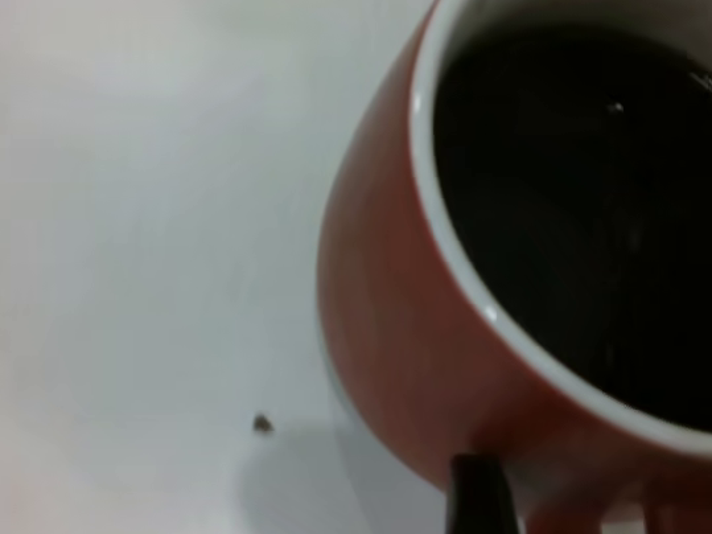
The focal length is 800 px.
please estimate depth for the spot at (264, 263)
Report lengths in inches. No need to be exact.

That's 8 inches.

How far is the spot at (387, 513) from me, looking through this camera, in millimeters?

Around 186 millimeters.

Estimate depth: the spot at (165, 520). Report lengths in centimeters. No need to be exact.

It's 18 centimeters away.

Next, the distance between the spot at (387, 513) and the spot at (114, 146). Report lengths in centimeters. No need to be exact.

My estimate is 11 centimeters.

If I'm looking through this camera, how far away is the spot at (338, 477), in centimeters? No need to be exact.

Maybe 19 centimeters.

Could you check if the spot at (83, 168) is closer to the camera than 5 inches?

no

